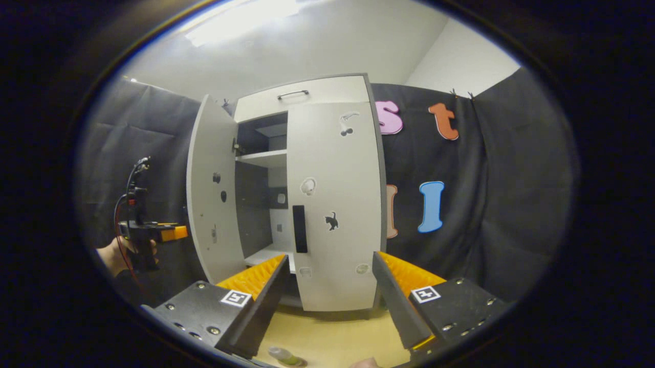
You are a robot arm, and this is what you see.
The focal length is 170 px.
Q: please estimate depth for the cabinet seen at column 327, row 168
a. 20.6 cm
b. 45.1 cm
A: b
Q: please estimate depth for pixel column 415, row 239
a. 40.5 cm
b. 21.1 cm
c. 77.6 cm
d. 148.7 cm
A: c
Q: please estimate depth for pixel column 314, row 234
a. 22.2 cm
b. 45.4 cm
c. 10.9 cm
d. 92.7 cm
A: b
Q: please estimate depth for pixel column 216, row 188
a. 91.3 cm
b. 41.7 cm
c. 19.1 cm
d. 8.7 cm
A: b
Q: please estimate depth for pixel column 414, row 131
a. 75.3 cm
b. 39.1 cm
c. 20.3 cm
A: a
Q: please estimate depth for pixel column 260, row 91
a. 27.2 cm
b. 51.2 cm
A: b
